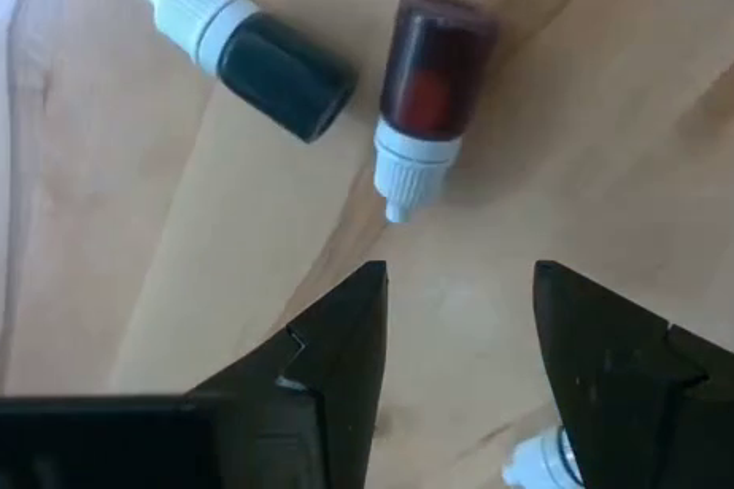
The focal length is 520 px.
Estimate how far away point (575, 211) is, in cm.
11.7
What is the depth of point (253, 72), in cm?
10.5
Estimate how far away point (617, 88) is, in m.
0.101
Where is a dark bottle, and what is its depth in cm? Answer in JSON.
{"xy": [291, 78], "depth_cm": 10.5}
